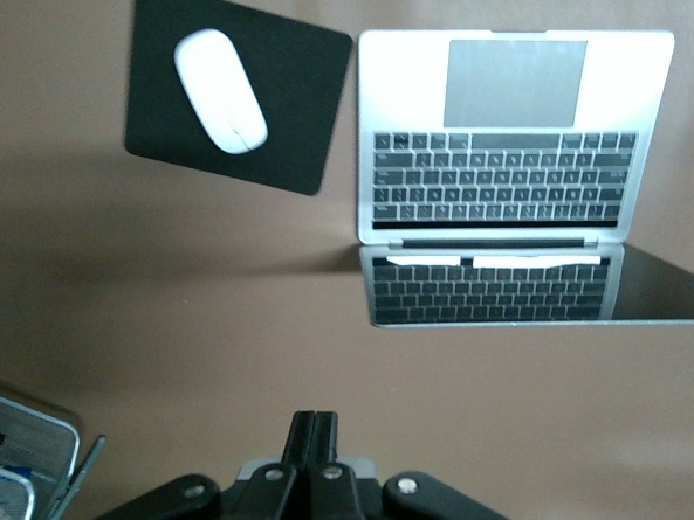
Query: Between point (x=451, y=137) and point (x=137, y=400), what's closest to the camera? Use a full sentence.
Result: Of point (x=451, y=137) and point (x=137, y=400), the one in front from the camera's view is point (x=451, y=137).
Query: Between point (x=194, y=258) and point (x=284, y=453), what's closest to the camera? Use a full sentence.
Result: Of point (x=194, y=258) and point (x=284, y=453), the one in front from the camera's view is point (x=284, y=453).
Query: Distance of point (x=284, y=453) relative to point (x=451, y=137)? Use a full sentence.
Result: Measured point to point, point (x=451, y=137) and point (x=284, y=453) are 39.9 cm apart.
Query: Estimate depth: point (x=559, y=97). Use a full sentence.
Result: The camera is separated from point (x=559, y=97) by 45.3 cm.
Query: Estimate the distance between the camera and point (x=235, y=213). Use a full sentence.
Result: Along the camera's viewing axis, point (x=235, y=213) is 49.1 cm out.
